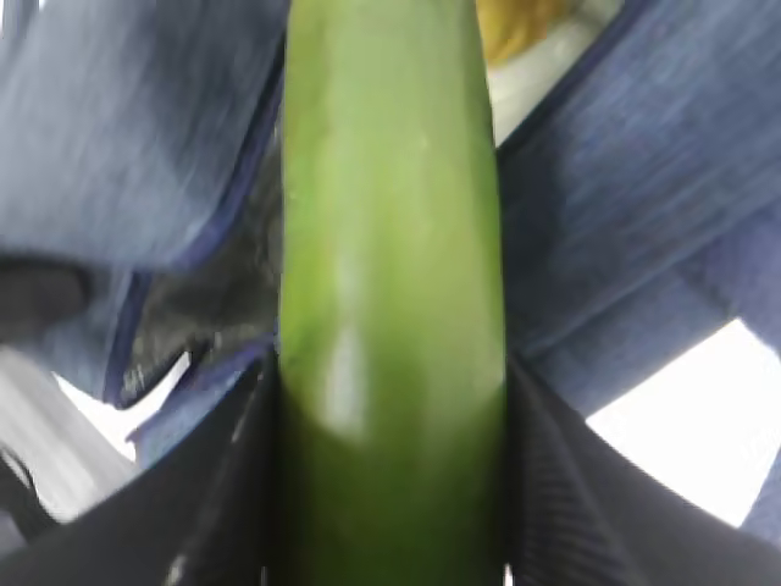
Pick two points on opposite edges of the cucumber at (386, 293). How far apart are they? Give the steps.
Actual size ≈ 3.8 cm
Edge pixels: (281, 293), (503, 293)
Size in pixels = 503 - 281 = 222 px
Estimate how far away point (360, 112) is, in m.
0.093
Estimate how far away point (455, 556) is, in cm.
9.0
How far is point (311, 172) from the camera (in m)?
0.096
